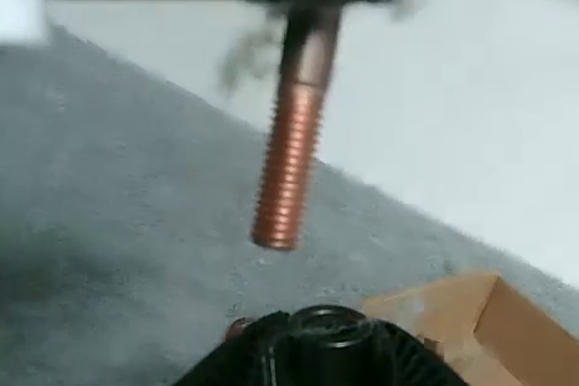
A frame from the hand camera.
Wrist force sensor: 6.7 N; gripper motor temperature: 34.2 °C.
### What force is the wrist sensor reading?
The wrist force sensor reads 6.7 N.

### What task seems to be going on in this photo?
A threaded rod or bolt seems to be being handled above a dark cylindrical part.

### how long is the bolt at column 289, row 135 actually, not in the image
4.6 centimetres

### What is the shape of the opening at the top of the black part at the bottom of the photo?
Round

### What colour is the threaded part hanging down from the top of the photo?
Reddish copper

